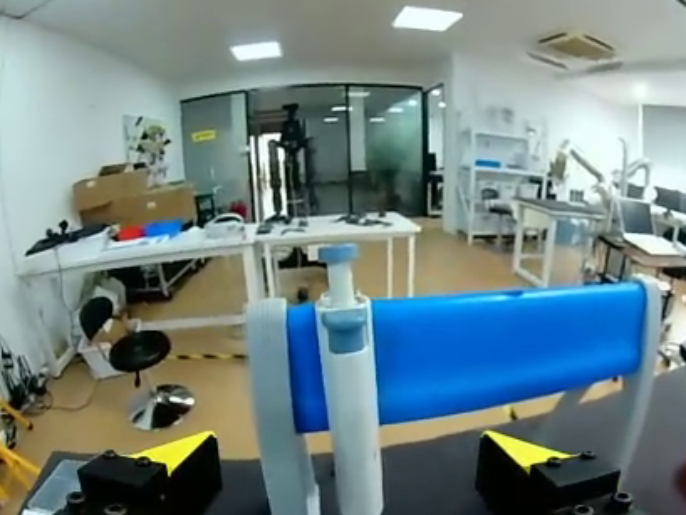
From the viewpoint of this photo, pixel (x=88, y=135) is 2.60 m away.
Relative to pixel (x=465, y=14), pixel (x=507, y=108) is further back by 1.41 m.
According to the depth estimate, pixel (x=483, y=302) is 0.19 m from the camera.
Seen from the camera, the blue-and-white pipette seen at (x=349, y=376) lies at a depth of 0.15 m.
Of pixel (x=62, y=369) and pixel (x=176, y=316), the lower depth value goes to pixel (x=62, y=369).
